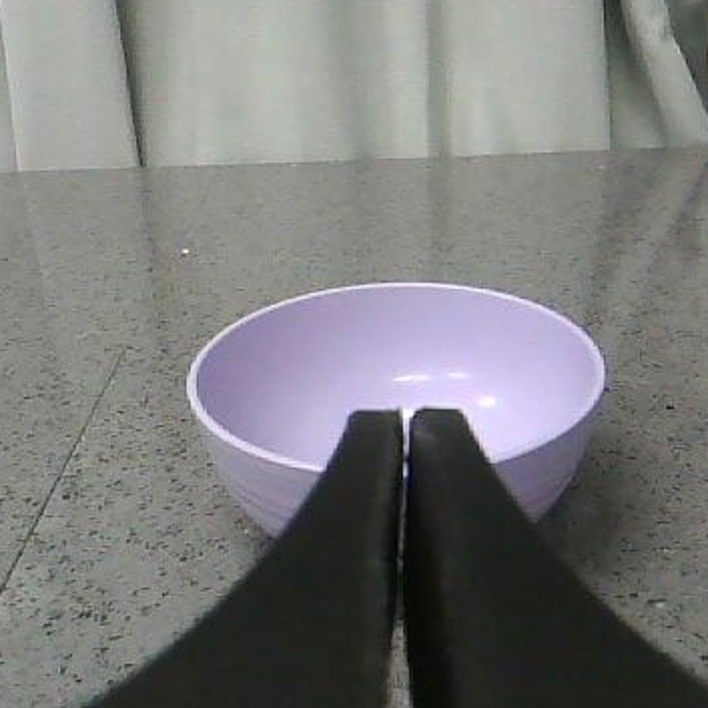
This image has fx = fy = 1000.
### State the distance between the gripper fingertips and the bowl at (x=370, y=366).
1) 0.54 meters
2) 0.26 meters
2

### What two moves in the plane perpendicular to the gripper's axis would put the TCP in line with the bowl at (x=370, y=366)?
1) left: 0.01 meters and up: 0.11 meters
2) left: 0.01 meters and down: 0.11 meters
2

